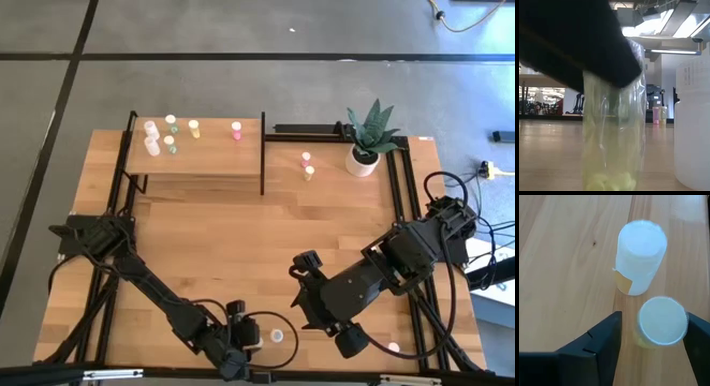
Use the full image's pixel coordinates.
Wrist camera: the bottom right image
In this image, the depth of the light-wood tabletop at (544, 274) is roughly 15.8 cm.
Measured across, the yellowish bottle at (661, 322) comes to 2.6 cm.
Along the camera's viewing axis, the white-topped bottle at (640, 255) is 10.7 cm out.
